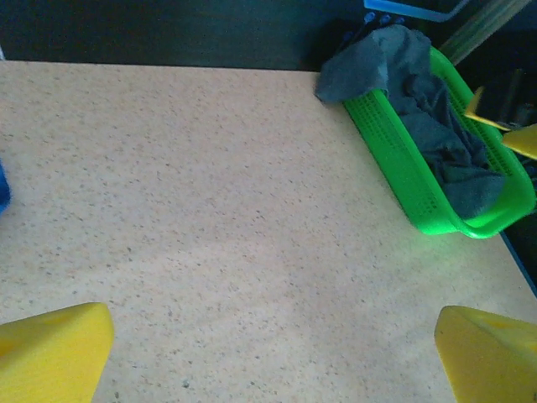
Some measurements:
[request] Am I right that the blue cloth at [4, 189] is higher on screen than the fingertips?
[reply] yes
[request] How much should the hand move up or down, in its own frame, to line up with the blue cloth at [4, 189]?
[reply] down by 6 cm
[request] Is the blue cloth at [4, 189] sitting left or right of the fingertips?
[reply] left
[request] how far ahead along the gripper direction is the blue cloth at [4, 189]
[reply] 21 cm
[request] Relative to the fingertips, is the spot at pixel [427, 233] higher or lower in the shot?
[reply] higher
